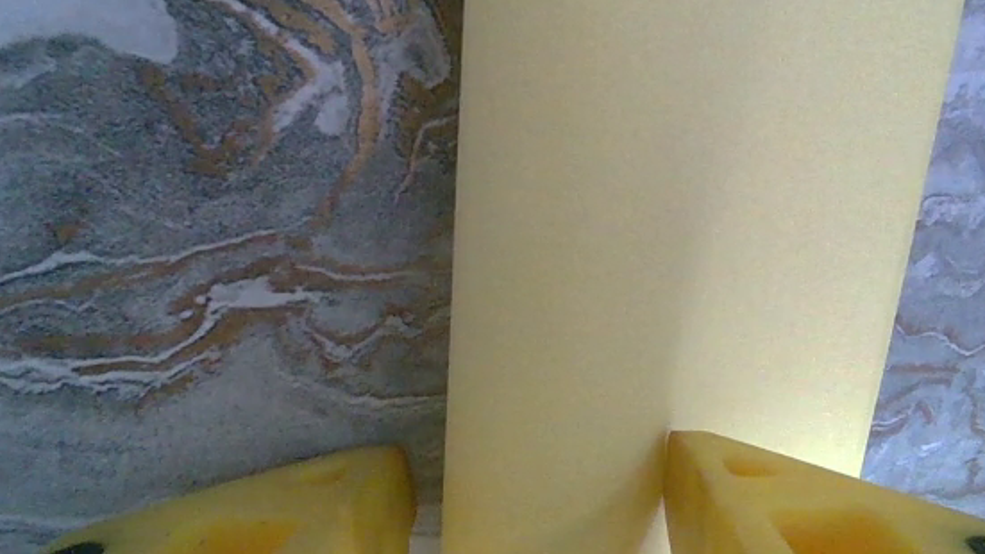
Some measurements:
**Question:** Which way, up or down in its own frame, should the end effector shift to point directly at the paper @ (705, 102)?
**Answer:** up

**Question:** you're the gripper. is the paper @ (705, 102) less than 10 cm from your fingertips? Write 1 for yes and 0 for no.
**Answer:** 1

